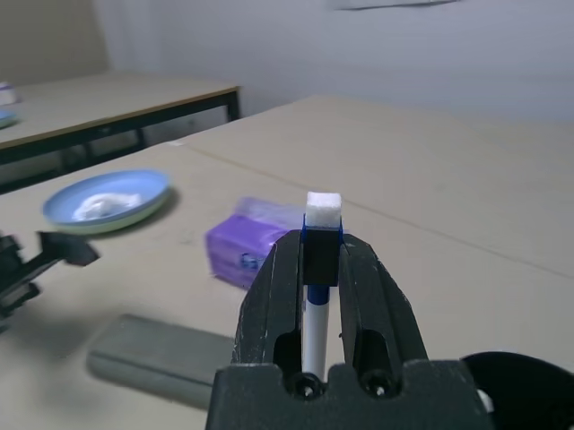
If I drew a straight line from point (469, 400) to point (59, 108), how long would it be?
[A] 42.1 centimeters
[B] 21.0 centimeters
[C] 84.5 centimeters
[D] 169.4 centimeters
D
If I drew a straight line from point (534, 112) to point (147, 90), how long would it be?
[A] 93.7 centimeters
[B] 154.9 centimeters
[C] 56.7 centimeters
B
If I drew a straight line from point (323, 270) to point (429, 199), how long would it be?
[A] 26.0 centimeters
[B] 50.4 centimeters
B
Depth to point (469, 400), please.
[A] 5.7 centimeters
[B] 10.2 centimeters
A
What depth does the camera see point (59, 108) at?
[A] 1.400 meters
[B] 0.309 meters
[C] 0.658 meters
A
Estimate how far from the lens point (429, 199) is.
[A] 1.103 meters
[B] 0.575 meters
B
